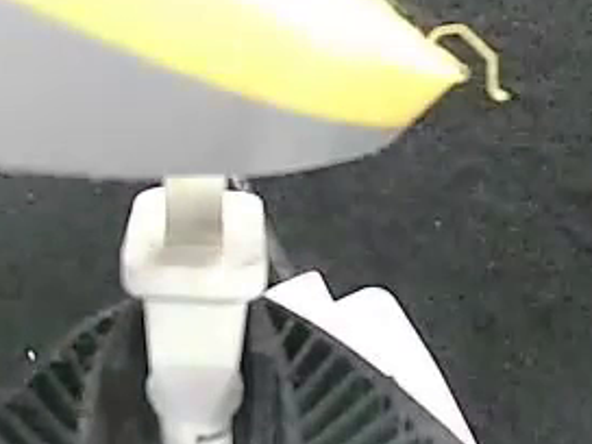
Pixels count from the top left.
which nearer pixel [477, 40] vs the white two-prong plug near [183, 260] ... The white two-prong plug near [183, 260]
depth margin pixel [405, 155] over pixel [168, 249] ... 7.3 cm
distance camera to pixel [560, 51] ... 20.0 cm
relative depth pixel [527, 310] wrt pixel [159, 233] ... 6.7 cm
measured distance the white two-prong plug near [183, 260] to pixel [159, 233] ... 0.6 cm
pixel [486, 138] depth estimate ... 19.3 cm
